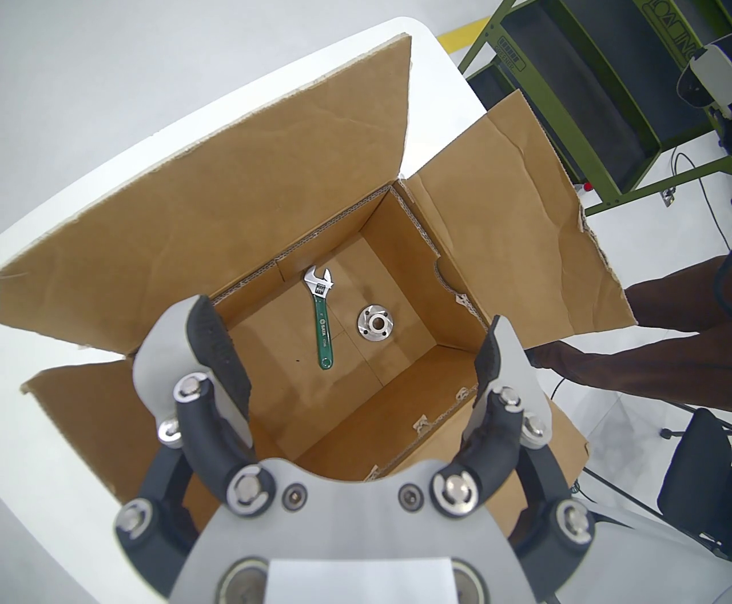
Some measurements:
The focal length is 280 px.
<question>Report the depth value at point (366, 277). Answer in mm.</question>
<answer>Around 434mm.</answer>
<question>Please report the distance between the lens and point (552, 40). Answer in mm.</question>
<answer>Roughly 786mm.</answer>
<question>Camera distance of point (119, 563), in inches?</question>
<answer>Point (119, 563) sits about 13in away.</answer>
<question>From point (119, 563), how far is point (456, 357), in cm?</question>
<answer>About 56cm apart.</answer>
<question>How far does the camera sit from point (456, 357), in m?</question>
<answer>I'd say 0.37m.</answer>
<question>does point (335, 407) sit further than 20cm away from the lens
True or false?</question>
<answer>true</answer>
